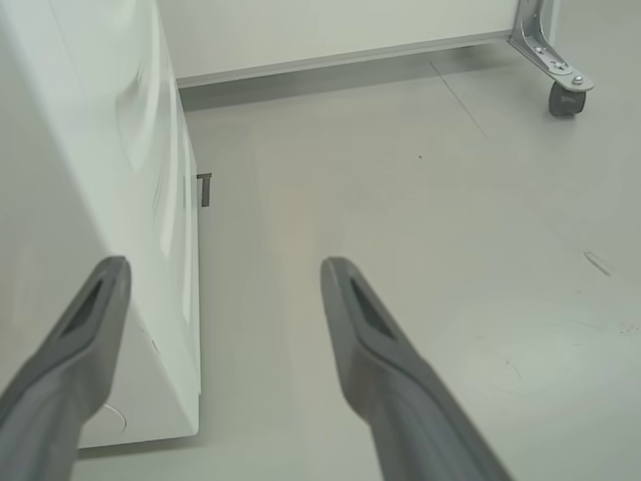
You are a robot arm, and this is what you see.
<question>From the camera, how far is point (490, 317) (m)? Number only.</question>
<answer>0.481</answer>
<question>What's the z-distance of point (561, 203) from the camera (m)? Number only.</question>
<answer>0.594</answer>
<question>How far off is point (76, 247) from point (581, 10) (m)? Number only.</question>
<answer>1.022</answer>
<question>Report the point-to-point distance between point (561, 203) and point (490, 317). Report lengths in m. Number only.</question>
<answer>0.187</answer>
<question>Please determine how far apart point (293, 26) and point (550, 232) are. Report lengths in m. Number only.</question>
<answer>0.408</answer>
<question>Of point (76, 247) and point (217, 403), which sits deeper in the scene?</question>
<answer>point (217, 403)</answer>
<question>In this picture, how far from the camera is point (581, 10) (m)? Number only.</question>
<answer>0.978</answer>
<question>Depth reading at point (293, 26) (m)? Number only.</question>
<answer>0.688</answer>
